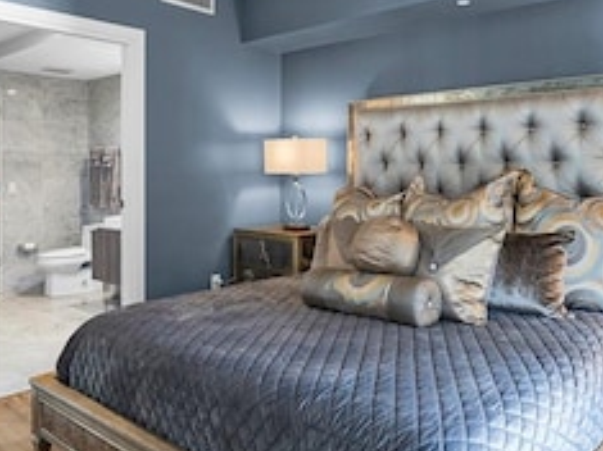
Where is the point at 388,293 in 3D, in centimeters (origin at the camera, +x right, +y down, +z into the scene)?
(33, 23, 225)

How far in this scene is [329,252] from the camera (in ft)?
9.42

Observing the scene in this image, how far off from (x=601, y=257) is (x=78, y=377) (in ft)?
6.77

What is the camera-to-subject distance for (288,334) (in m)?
2.11

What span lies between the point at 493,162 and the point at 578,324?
1163 mm

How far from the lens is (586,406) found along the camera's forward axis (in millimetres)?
1752

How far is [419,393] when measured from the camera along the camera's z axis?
159 cm

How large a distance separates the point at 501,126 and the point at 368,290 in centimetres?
134

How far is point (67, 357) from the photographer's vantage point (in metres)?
2.44

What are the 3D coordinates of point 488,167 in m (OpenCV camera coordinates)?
(1.01, -0.32, 3.13)

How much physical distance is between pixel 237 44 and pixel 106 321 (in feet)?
7.49

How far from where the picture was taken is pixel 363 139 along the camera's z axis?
374 cm

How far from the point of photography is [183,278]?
12.7ft

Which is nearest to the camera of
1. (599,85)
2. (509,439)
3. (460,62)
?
(509,439)

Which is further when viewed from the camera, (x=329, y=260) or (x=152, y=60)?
(x=152, y=60)

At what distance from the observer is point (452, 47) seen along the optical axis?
3.31 metres

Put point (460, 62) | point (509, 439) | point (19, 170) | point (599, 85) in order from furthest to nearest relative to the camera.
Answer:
point (19, 170) → point (460, 62) → point (599, 85) → point (509, 439)

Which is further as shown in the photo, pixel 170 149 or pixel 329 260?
pixel 170 149

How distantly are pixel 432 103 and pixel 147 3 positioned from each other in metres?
1.77

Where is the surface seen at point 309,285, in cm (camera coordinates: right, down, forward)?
(4, 23, 251)

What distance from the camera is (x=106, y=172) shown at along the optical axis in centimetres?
658

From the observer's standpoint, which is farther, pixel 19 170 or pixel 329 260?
pixel 19 170

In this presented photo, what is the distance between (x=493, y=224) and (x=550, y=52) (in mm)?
1023
